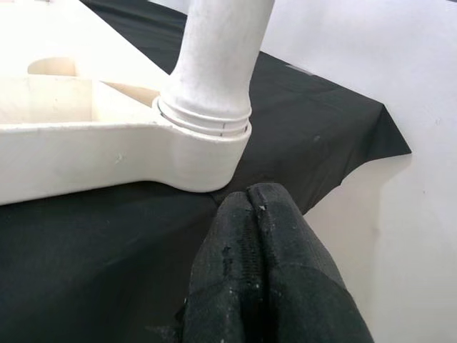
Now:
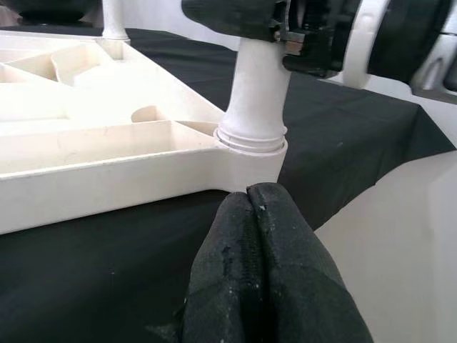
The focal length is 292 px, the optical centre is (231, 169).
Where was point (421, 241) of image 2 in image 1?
[368, 239]
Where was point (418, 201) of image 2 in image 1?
[370, 200]
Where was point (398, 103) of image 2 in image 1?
[364, 100]
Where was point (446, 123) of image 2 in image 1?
[406, 125]
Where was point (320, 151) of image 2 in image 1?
[296, 143]
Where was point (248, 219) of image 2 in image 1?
on the gripper
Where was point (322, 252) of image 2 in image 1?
on the gripper
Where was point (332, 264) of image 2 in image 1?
on the gripper
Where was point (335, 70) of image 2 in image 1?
moved
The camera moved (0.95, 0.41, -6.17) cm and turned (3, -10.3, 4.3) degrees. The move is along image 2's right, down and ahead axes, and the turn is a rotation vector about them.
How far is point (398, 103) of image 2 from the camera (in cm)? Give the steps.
In image 1: (364, 100)
Lens distortion: small
With the camera's turn undone = (364, 100) rotated by (-3, 10.3, -4.3) degrees = (426, 97)
Disparity in x = 426 - 398 = 28 px
Pixels from centre = 426 - 231 = 195 px
Depth = (focal length × move right - pixels from centre × move ahead) / disparity = (292 × 0.95 - 195 × (-6.17)) / 28 = (277.4 - (-1203.15)) / 28 = 1480.55 / 28 = 52.9 cm
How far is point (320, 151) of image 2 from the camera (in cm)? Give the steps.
In image 1: (296, 143)
Lens distortion: small
With the camera's turn undone = (296, 143) rotated by (-3, 10.3, -4.3) degrees = (352, 150)
Disparity in x = 352 - 320 = 32 px
Pixels from centre = 352 - 231 = 121 px
Depth = (focal length × move right - pixels from centre × move ahead) / disparity = (292 × 0.95 - 121 × (-6.17)) / 32 = (277.4 - (-746.57)) / 32 = 1023.97 / 32 = 32.0 cm
